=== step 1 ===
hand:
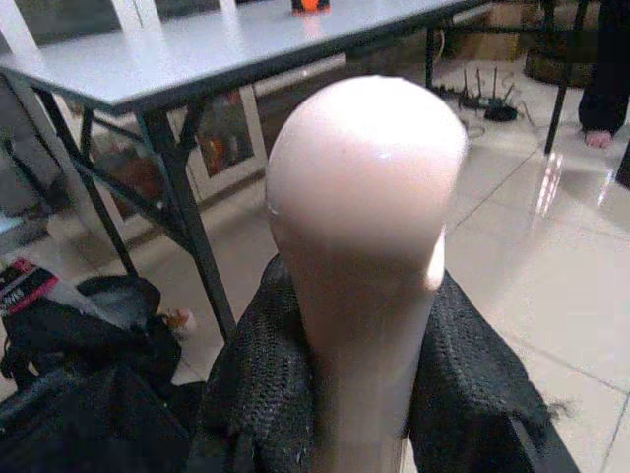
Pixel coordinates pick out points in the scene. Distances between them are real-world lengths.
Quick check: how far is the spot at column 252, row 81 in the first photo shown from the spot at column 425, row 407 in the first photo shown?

about 0.500 m

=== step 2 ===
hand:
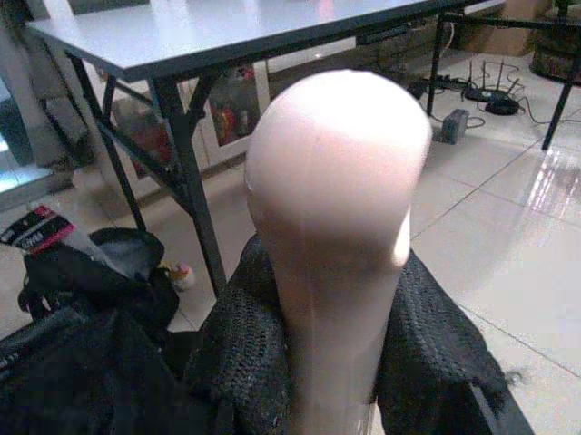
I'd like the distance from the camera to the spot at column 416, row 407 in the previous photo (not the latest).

about 0.071 m

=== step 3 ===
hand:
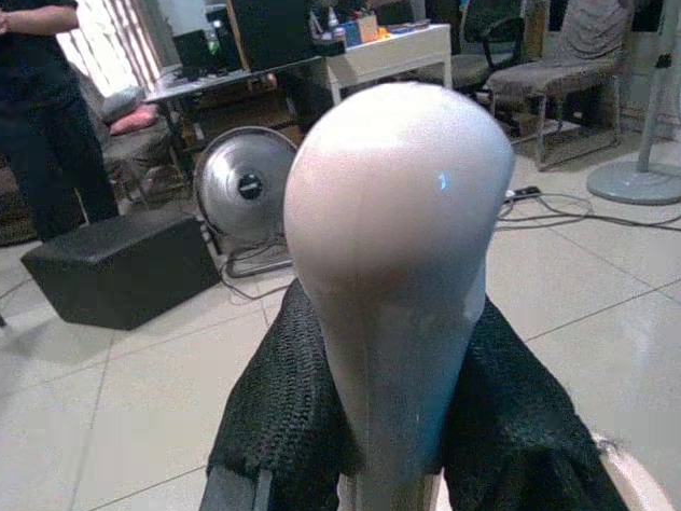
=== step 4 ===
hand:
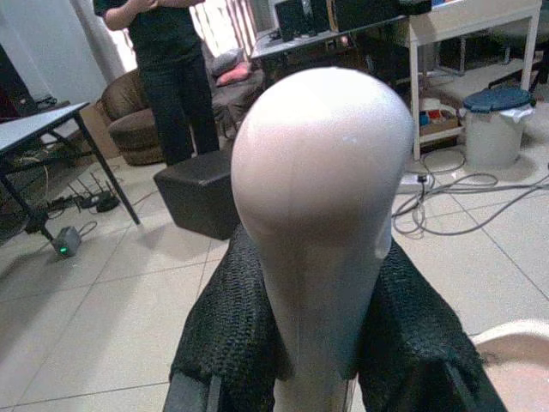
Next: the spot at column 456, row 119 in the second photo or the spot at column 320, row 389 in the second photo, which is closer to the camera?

the spot at column 320, row 389 in the second photo

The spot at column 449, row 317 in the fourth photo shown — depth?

about 0.070 m

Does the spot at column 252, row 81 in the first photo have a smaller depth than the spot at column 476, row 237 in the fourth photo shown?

yes

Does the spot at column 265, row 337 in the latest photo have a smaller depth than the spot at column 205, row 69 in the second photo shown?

yes

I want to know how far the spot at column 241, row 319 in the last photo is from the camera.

about 0.062 m

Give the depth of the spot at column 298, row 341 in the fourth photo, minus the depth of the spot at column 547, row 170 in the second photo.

-1.244 m

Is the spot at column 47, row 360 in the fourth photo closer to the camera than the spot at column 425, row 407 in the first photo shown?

no

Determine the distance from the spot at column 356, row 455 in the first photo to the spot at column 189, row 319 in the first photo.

about 0.972 m

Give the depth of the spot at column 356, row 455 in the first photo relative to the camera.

about 0.074 m

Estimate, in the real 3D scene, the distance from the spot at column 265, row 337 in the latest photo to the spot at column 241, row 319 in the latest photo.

about 0.005 m

